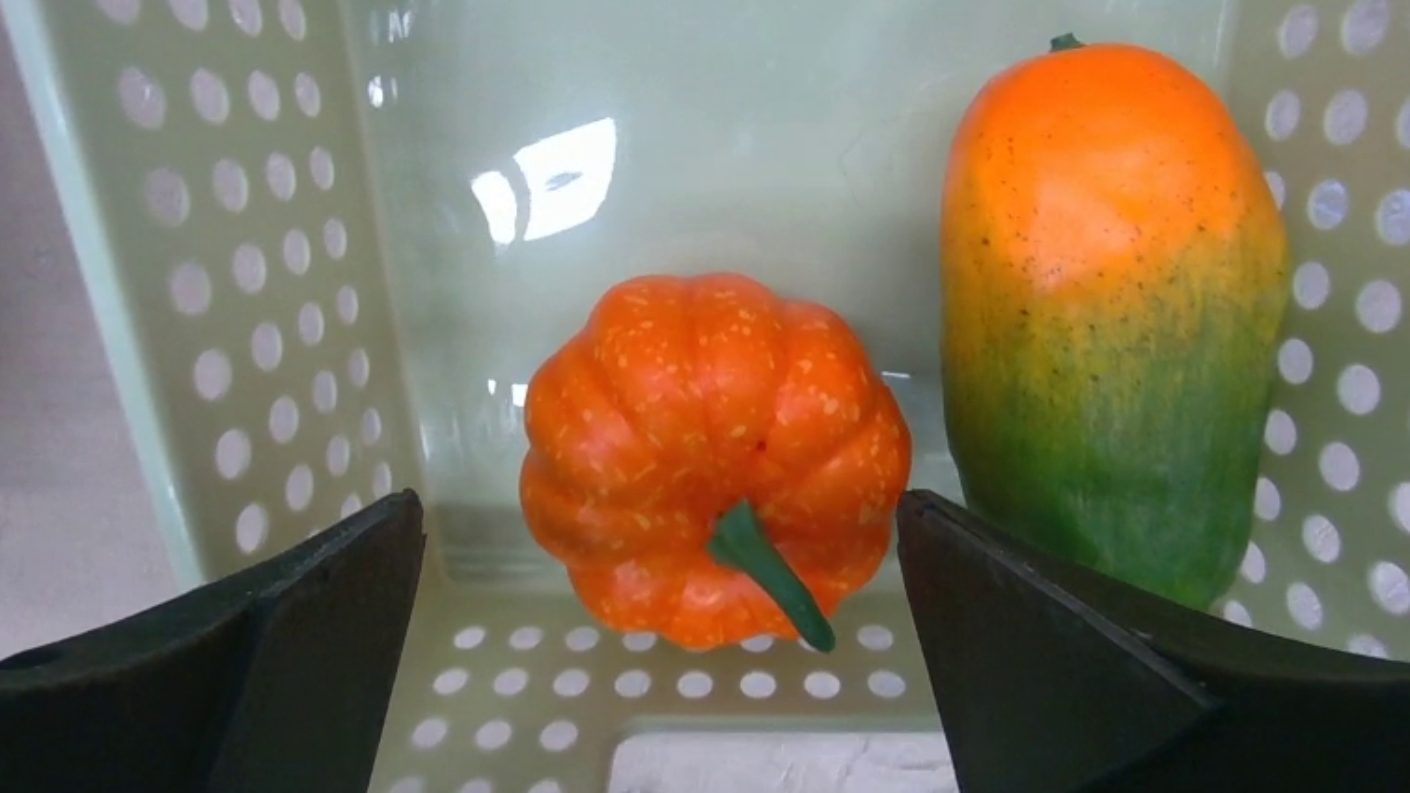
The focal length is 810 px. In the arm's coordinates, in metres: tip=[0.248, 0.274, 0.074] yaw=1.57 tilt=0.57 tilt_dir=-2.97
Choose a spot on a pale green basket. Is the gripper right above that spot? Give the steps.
Pale green basket: pixel (183, 260)
Where the gripper would land: (662, 514)
Offset right in the picture ≈ -0.076 m
Offset up in the picture ≈ 0.049 m
Picture right, in the arm's axes = (cos(yaw), sin(yaw)) = (cos(1.57), sin(1.57)) = (0.001, 1.000)
Picture up, in the arm's axes = (-sin(yaw), cos(yaw)) = (-1.000, 0.001)
Move = offset right · picture right + offset up · picture up = -0.076 · (0.001, 1.000) + 0.049 · (-1.000, 0.001) = (-0.049, -0.076) m
New position = tip + move = (0.248, 0.274) + (-0.049, -0.076) = (0.199, 0.198) m
Length of the move = √((-0.049)² + (-0.076)²) = 0.090 m
Lined up (within 0.02 m)? 0.090 ≥ 0.02, so no
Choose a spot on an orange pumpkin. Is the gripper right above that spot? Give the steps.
Orange pumpkin: pixel (711, 456)
Where the gripper would land: (662, 514)
Offset right in the picture ≈ 0.009 m
Offset up in the picture ≈ 0.012 m
Picture right, in the arm's axes = (cos(yaw), sin(yaw)) = (cos(1.57), sin(1.57)) = (0.001, 1.000)
Picture up, in the arm's axes = (-sin(yaw), cos(yaw)) = (-1.000, 0.001)
Move = offset right · picture right + offset up · picture up = 0.009 · (0.001, 1.000) + 0.012 · (-1.000, 0.001) = (-0.012, 0.009) m
New position = tip + move = (0.248, 0.274) + (-0.012, 0.009) = (0.236, 0.283) m
Length of the move = √((-0.012)² + 0.009²) = 0.015 m
Lined up (within 0.02 m)? 0.015 < 0.02, so yes
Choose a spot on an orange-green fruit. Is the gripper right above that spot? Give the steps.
Orange-green fruit: pixel (1116, 316)
Where the gripper would land: (662, 514)
Offset right in the picture ≈ 0.076 m
Offset up in the picture ≈ 0.039 m
Picture right, in the arm's axes = (cos(yaw), sin(yaw)) = (cos(1.57), sin(1.57)) = (0.001, 1.000)
Picture up, in the arm's axes = (-sin(yaw), cos(yaw)) = (-1.000, 0.001)
Move = offset right · picture right + offset up · picture up = 0.076 · (0.001, 1.000) + 0.039 · (-1.000, 0.001) = (-0.039, 0.076) m
New position = tip + move = (0.248, 0.274) + (-0.039, 0.076) = (0.209, 0.350) m
Length of the move = √((-0.039)² + 0.076²) = 0.085 m
Lined up (within 0.02 m)? 0.085 ≥ 0.02, so no
